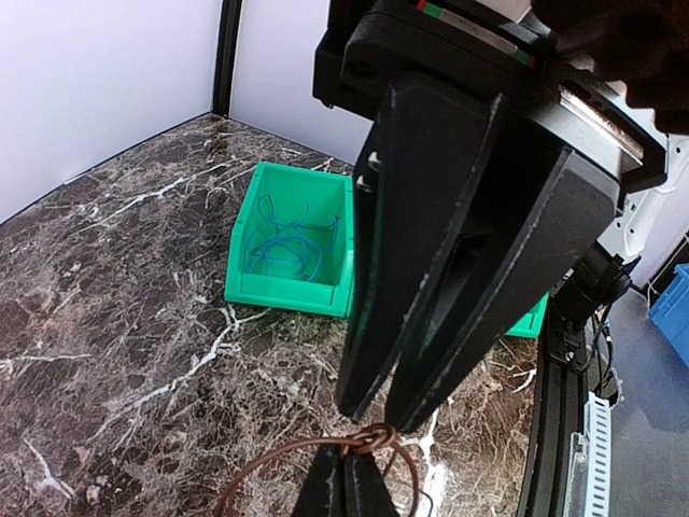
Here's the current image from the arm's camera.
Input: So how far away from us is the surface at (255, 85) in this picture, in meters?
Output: 0.714 m.
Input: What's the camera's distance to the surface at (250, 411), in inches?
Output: 11.7 in.
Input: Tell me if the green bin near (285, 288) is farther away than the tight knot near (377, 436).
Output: Yep.
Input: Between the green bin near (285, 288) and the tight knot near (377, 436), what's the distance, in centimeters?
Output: 27.3 cm.
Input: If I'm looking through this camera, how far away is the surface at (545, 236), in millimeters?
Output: 68 mm.
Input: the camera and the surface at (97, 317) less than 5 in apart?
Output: Nope.
